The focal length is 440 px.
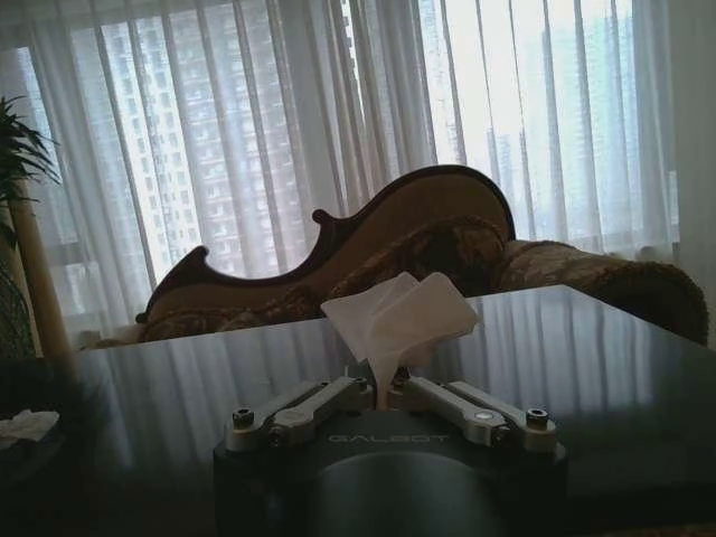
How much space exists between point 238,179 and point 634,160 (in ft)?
7.23

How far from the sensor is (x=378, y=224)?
6.089 ft

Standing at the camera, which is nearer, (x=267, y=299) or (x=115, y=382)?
(x=115, y=382)

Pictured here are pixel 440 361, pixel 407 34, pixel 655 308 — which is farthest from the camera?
pixel 407 34

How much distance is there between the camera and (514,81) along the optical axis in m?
2.37

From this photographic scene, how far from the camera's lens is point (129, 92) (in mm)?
2401

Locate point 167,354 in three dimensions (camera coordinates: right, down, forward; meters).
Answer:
(-0.264, 0.118, 0.619)

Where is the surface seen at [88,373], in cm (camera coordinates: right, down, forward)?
(-35.7, 13.8, 58.6)

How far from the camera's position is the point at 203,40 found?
235.8cm

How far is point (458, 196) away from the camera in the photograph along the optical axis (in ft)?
5.97

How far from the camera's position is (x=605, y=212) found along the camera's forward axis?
7.996ft

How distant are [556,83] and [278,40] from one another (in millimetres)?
1526

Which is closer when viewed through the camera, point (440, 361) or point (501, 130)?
point (440, 361)

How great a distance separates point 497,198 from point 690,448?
1.66 metres

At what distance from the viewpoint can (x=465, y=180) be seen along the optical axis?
1.83 m

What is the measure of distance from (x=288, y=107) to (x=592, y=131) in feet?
5.48

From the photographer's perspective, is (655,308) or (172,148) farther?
(172,148)

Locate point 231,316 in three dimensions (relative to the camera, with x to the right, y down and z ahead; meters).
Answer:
(-0.483, 0.177, 1.730)

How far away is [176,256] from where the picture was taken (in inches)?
98.98

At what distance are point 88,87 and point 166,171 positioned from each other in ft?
2.04

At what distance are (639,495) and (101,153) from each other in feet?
9.34

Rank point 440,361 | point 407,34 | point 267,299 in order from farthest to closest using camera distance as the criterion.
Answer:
point 407,34
point 267,299
point 440,361

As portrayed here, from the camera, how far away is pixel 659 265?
1.00 m
